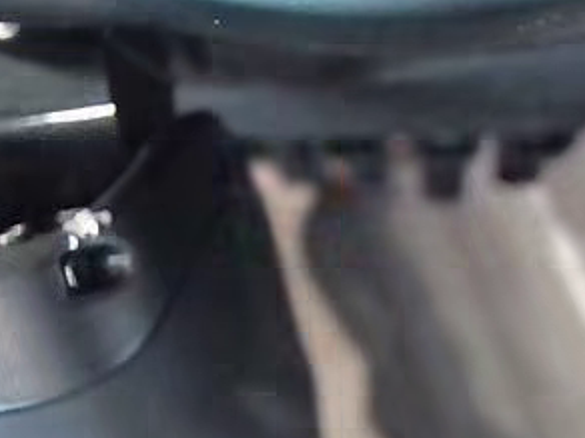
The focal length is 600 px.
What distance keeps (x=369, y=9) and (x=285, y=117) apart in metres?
0.02

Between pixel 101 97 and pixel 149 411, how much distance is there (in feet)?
0.10

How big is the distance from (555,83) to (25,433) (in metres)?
0.06

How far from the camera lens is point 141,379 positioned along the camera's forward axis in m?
0.06

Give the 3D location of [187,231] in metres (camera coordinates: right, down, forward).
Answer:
(-0.011, 0.001, 0.064)

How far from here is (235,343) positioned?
6.7 centimetres

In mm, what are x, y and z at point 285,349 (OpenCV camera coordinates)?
(-1, 16, 76)

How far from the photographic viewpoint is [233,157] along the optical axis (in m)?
0.07

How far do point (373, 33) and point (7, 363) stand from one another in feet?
0.15

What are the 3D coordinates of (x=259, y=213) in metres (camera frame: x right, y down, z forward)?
(-0.004, -0.001, 0.075)

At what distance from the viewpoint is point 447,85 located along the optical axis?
6.7 cm

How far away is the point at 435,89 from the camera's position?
0.07 meters

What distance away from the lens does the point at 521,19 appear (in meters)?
0.05

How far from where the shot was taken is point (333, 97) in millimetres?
69

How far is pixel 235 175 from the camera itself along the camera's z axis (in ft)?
0.23

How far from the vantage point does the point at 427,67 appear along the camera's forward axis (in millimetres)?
63

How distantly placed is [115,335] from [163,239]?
10mm
